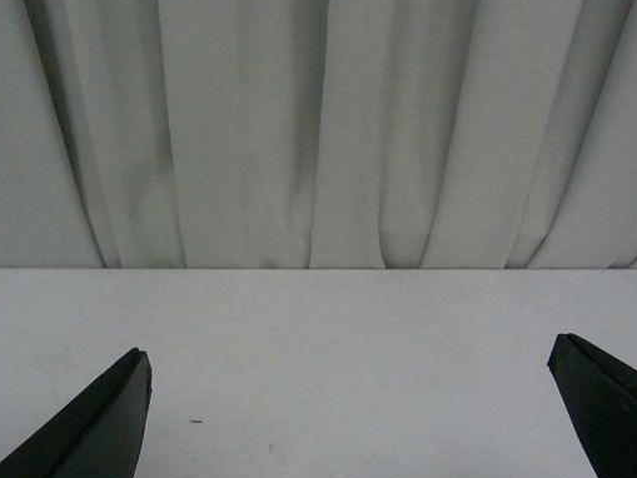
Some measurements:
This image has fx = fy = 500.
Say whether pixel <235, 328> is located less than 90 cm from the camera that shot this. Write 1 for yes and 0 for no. 1
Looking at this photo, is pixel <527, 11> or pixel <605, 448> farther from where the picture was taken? pixel <527, 11>
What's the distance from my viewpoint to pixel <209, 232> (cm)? 52.2
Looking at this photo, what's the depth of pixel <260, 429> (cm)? 37.7
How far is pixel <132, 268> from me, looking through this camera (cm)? 55.2
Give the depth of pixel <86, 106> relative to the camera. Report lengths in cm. 43.1
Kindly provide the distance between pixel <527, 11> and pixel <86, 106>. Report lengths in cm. 37.5
